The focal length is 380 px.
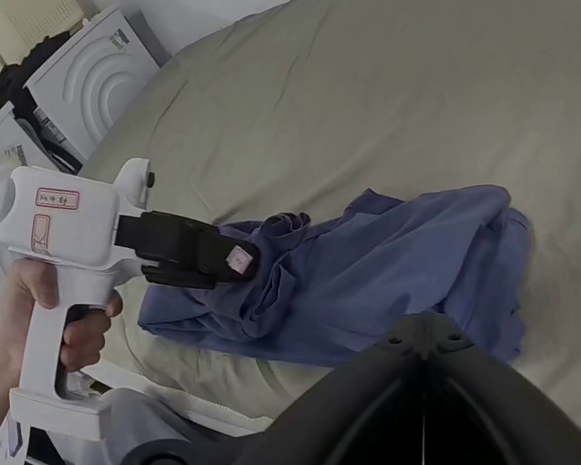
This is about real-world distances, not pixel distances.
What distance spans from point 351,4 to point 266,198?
57.6 centimetres

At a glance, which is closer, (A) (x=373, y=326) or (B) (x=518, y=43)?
(A) (x=373, y=326)

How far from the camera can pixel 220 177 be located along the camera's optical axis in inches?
22.74

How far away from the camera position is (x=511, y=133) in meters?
0.320

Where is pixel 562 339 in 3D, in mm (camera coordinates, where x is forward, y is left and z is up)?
(207, -176, -84)

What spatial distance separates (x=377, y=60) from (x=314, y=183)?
251mm

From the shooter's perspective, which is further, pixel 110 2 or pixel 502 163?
pixel 110 2

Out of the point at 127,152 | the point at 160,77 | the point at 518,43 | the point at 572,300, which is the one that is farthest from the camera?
the point at 160,77

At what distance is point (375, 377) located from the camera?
0.082m

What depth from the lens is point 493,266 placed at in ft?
0.755

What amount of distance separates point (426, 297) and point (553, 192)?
155 mm

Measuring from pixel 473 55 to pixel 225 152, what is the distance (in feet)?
1.353

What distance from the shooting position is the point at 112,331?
20.39 inches

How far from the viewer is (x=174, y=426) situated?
432mm

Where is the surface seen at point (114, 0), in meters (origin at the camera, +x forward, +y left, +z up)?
(1.476, 0.919, 0.982)

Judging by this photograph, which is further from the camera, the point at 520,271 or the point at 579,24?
the point at 579,24

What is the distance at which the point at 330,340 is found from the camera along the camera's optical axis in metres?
0.280

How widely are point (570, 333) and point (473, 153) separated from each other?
0.203 meters

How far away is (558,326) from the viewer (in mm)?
213

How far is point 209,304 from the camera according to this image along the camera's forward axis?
33.5 centimetres

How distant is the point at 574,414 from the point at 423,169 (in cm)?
26.8

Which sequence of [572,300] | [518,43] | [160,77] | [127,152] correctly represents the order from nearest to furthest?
[572,300] < [518,43] < [127,152] < [160,77]

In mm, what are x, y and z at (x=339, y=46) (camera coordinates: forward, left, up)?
(635, -75, 338)
